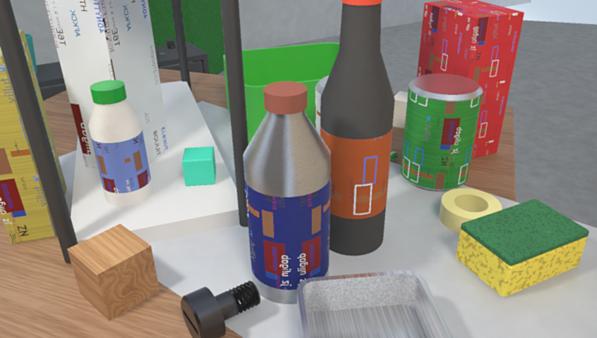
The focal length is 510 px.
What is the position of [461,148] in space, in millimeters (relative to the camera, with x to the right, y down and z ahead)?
(167, -21, 519)

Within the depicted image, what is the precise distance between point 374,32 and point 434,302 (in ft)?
0.653

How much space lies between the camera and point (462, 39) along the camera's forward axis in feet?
1.792

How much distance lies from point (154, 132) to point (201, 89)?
0.283 metres

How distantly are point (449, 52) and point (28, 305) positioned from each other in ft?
1.590

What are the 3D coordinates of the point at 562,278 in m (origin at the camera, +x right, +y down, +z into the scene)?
(0.221, 0.091, 0.422)

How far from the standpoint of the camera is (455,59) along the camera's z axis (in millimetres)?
564

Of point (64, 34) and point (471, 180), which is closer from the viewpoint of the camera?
point (64, 34)

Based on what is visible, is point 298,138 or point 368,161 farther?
point 368,161

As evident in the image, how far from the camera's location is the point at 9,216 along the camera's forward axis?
461 mm

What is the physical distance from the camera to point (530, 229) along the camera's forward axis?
41.9 centimetres

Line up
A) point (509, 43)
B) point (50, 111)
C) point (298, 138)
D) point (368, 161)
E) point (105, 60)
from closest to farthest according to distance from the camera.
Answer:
point (298, 138) → point (368, 161) → point (105, 60) → point (509, 43) → point (50, 111)

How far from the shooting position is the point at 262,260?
388 millimetres

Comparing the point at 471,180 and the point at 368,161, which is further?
the point at 471,180

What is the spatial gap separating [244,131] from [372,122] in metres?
0.118

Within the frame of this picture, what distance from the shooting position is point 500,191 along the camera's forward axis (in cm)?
54.5

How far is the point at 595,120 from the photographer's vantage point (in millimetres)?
2533

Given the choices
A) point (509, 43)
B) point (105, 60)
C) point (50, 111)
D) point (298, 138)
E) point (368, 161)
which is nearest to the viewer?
point (298, 138)

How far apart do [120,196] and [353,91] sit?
0.255 m

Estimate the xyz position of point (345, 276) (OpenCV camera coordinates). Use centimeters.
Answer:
(3.5, 8.0, 37.7)

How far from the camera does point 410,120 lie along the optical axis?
52.9cm

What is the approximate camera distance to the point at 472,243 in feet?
1.378

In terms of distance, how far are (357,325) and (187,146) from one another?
327mm
